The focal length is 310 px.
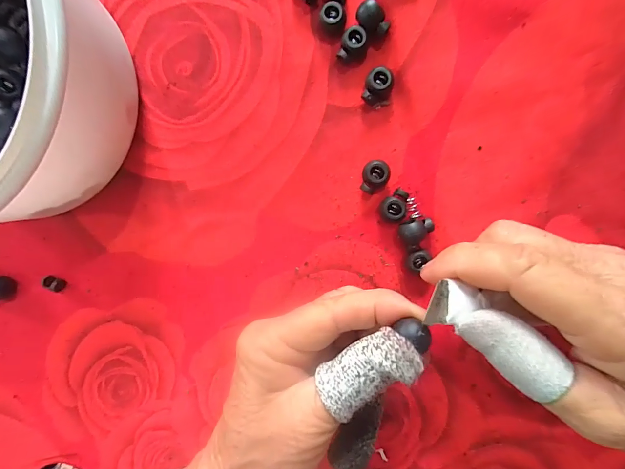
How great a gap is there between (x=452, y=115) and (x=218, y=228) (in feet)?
0.495

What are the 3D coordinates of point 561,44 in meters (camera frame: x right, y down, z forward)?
(0.131, -0.100, 0.165)

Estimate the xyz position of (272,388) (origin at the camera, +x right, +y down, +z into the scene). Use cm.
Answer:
(-1.8, 6.9, 14.0)

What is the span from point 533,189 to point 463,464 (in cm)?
16.2

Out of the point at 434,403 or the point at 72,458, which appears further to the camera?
the point at 72,458

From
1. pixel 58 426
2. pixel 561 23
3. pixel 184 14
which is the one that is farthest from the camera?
pixel 58 426

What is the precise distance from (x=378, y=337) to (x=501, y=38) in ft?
0.553

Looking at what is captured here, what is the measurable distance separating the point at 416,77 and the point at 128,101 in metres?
0.160

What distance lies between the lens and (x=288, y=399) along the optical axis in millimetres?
135

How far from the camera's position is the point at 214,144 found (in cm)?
19.2

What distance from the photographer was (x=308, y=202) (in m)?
0.191

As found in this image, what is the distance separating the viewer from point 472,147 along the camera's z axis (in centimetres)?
17.3

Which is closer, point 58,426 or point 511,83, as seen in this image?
point 511,83

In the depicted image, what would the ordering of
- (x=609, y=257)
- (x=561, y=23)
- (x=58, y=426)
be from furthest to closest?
(x=58, y=426) → (x=561, y=23) → (x=609, y=257)

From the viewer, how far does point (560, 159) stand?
169mm

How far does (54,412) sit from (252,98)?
245mm

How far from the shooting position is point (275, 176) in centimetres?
19.1

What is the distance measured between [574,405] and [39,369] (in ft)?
0.972

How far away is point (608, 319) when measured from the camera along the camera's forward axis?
100 millimetres

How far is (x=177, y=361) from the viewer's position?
0.671 ft

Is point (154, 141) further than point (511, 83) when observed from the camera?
Yes

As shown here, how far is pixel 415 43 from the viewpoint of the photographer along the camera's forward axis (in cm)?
17.2

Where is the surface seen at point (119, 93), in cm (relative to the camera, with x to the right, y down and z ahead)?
(-10.1, -7.4, 16.4)
